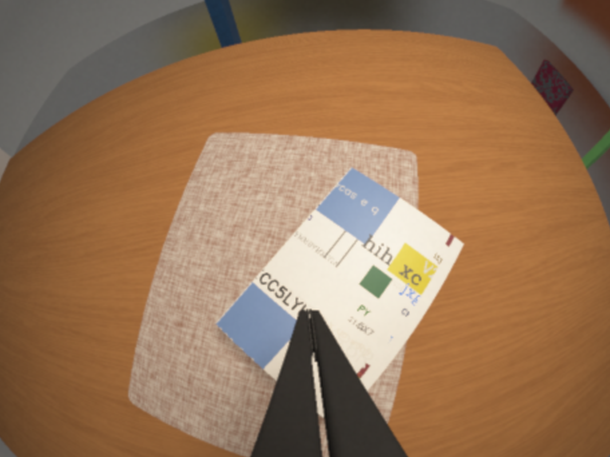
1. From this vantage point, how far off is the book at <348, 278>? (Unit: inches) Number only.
8.7
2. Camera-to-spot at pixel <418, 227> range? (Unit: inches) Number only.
9.2
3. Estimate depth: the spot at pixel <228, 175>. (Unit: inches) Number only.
11.6
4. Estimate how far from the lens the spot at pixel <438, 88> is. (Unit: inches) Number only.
13.1
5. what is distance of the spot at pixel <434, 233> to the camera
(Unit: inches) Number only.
9.0
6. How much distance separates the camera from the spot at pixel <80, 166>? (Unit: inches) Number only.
13.8
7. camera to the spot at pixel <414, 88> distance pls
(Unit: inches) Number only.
13.2
